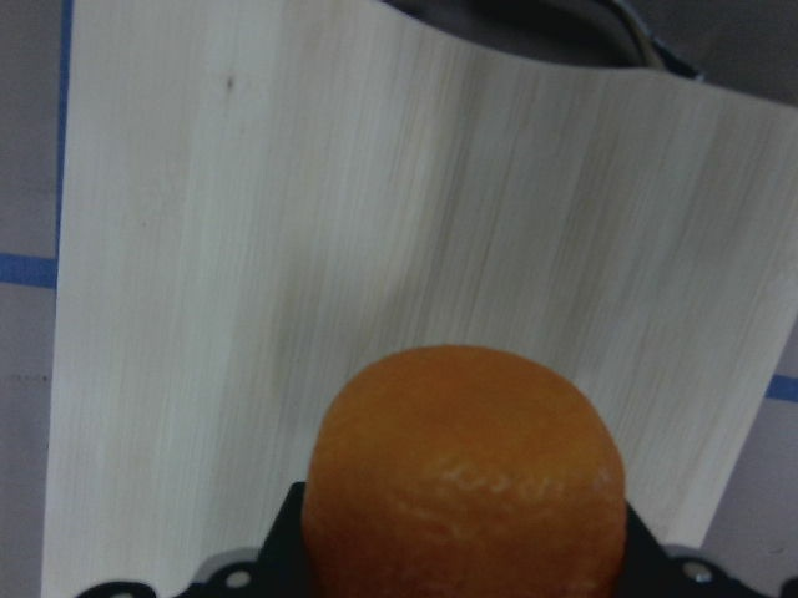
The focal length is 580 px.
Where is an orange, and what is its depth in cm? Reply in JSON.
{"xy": [466, 472], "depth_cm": 12.1}
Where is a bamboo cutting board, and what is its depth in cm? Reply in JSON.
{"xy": [314, 187], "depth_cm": 18.2}
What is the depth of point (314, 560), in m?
0.13
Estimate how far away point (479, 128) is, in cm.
17.6
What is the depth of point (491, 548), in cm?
11.6
